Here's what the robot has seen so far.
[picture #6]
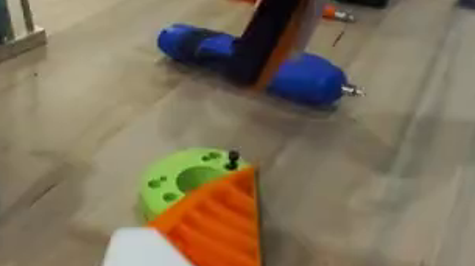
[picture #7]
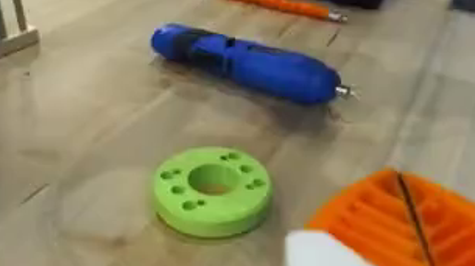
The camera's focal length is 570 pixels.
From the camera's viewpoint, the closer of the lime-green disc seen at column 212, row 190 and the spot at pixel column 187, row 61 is the lime-green disc seen at column 212, row 190.
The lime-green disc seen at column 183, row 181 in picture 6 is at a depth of 42.7 centimetres.
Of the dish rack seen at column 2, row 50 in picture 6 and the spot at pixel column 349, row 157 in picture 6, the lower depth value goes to the spot at pixel column 349, row 157 in picture 6.
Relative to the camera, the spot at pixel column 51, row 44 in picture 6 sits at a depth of 64.3 centimetres.
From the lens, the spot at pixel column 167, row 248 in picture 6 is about 16.4 centimetres away.
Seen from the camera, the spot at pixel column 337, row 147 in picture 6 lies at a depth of 49.9 centimetres.
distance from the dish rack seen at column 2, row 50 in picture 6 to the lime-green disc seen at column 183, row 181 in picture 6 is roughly 29.2 centimetres
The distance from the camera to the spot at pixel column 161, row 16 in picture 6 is 72.5 centimetres.
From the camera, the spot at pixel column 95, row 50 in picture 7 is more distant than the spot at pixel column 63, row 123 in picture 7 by 12.1 centimetres.
